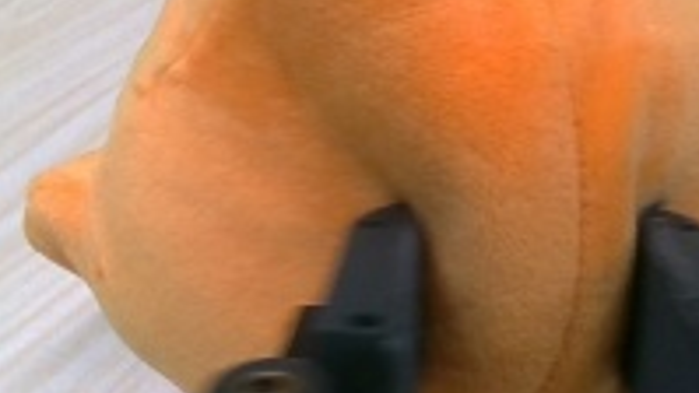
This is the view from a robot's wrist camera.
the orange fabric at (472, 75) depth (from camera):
8.4 cm
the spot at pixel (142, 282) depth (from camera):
11.0 cm
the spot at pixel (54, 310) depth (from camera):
20.3 cm
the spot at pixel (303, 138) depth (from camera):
9.6 cm
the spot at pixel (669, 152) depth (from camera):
9.2 cm
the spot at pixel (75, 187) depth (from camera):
14.3 cm
